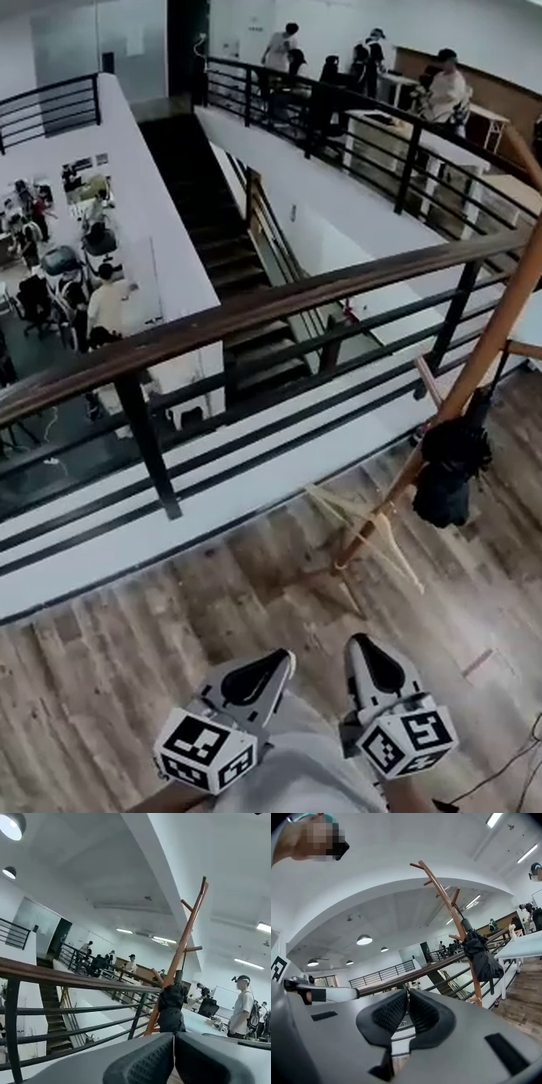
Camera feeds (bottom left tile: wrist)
does pixel column 219, row 929 sit closer to the lens than the umbrella at column 172, row 1009 does
Answer yes or no. no
does pixel column 215, row 874 sit closer to the lens than pixel column 87, row 941 does
Answer yes or no. yes
does pixel column 219, row 863 sit closer to the lens than pixel column 162, row 860 does
Answer yes or no. no
does pixel column 153, row 958 sit closer to the lens than pixel column 226, row 880 does
Answer yes or no. no
Straight-line distance, pixel column 162, row 860 to the umbrella at column 172, row 1009 in feet? 4.3 ft
